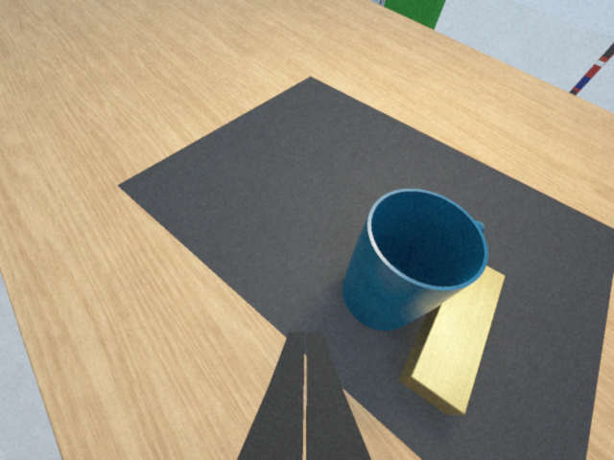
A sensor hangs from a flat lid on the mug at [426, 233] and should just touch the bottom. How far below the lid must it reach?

4.6 inches

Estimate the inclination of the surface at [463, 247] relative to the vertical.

0 degrees

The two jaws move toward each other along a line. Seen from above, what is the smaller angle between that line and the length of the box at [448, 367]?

56 degrees

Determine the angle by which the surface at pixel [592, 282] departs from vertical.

90 degrees

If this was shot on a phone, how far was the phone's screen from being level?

34 degrees

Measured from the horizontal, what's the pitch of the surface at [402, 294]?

90 degrees

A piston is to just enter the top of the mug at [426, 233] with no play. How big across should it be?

3.4 inches

